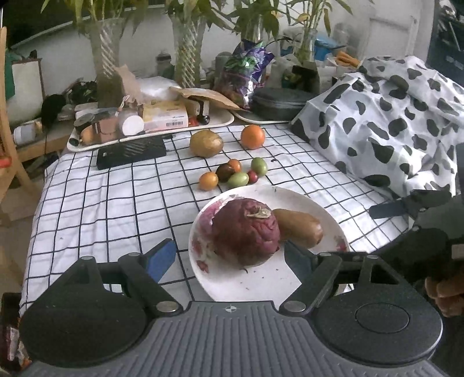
Question: With one ping from a sonar on the camera, would it pick up the echo off the green fruit at x=258, y=164 before the one off the purple vegetable at x=245, y=228?
Answer: No

Question: If an editor dragged the two together until they overlapped, respecting occlusion by depth, which of the green fruit at x=258, y=164 or the purple vegetable at x=245, y=228 would stay fully visible?
Answer: The purple vegetable

